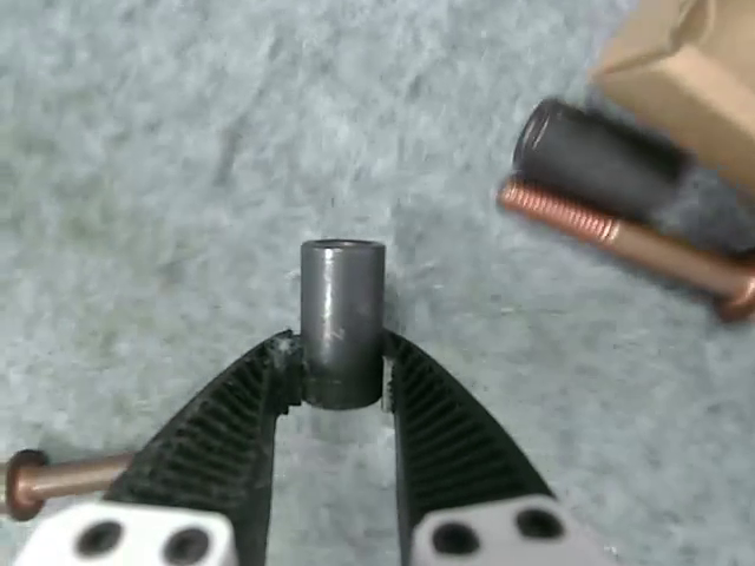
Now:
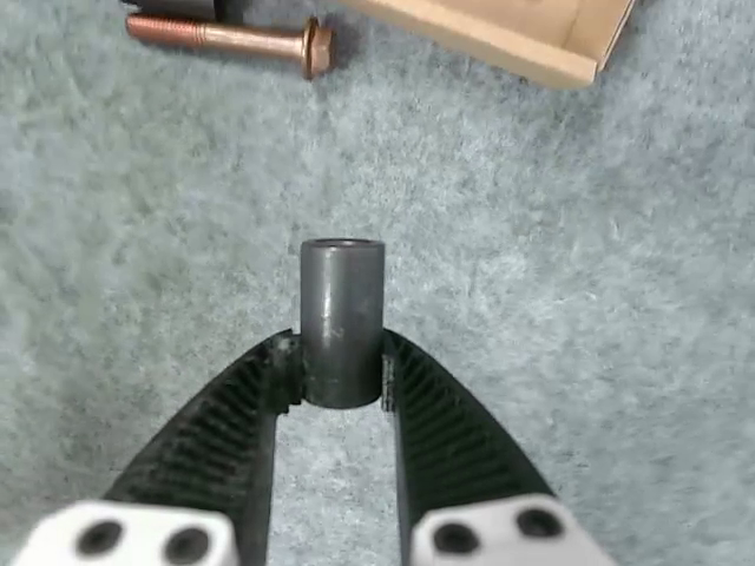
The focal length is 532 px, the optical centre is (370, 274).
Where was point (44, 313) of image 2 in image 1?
hidden
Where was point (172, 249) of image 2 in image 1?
hidden
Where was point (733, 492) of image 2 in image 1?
out of view
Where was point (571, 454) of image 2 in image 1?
out of view
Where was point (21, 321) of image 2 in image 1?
hidden
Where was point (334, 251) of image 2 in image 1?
moved
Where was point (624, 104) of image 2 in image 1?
out of view
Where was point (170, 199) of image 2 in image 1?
hidden
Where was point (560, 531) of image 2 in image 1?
on the gripper
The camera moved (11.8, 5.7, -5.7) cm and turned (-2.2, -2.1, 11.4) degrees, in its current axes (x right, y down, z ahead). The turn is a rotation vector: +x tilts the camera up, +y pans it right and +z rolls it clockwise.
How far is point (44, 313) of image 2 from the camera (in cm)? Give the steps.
In image 1: hidden, so can't triangulate
Depth by eye ≈ 23.1 cm
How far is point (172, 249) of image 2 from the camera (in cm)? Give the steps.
In image 1: hidden, so can't triangulate
Depth by eye ≈ 21.9 cm
